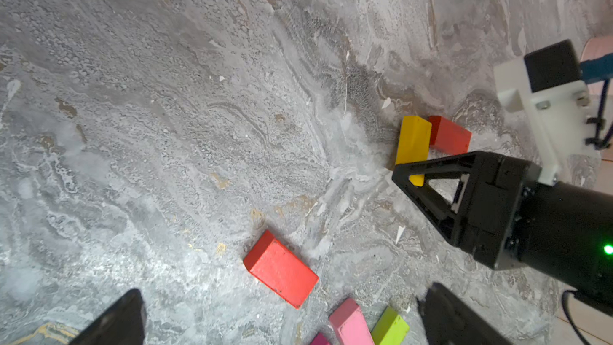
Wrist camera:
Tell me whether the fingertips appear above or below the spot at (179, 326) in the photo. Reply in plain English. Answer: The fingertips appear above the spot at (179, 326) in the photo.
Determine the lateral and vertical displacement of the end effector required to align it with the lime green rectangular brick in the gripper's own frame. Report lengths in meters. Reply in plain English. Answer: Centering the claw on the lime green rectangular brick means moving it 0.109 m right and 0.204 m down.
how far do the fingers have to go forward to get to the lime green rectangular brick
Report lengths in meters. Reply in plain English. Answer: Projected onto the approach axis, the distance from the fingertips to the lime green rectangular brick comes to 0.112 m.
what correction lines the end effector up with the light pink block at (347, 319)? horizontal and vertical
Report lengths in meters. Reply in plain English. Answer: The lateral and vertical move bringing the gripper in line with the light pink block at (347, 319) is 0.056 m right and 0.165 m down.
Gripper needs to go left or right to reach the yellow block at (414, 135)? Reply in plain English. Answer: To center on the yellow block at (414, 135), the arm must translate right.
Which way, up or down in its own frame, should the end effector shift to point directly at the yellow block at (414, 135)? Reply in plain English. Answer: For pointing at the yellow block at (414, 135), the required vertical shift in the gripper frame is down.
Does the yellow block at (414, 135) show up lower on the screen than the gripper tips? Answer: No.
